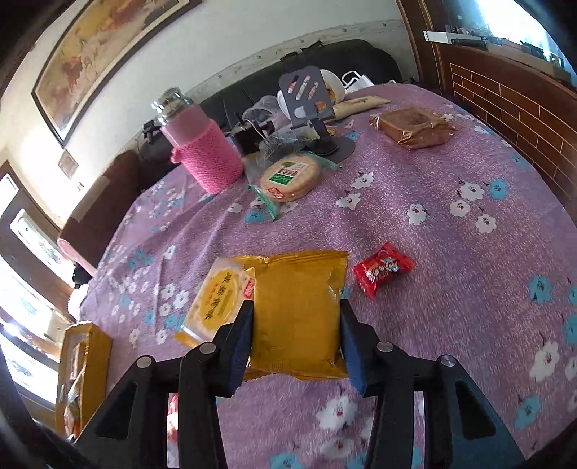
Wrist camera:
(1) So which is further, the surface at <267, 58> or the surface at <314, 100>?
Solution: surface at <267, 58>
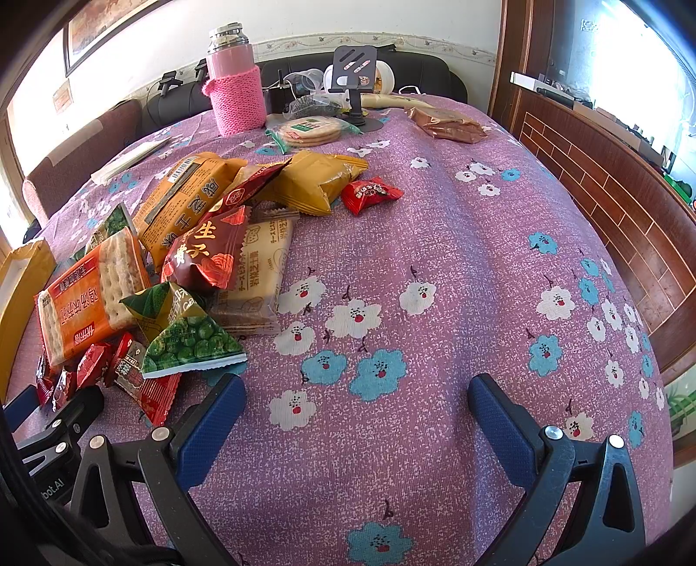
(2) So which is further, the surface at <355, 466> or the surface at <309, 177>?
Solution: surface at <309, 177>
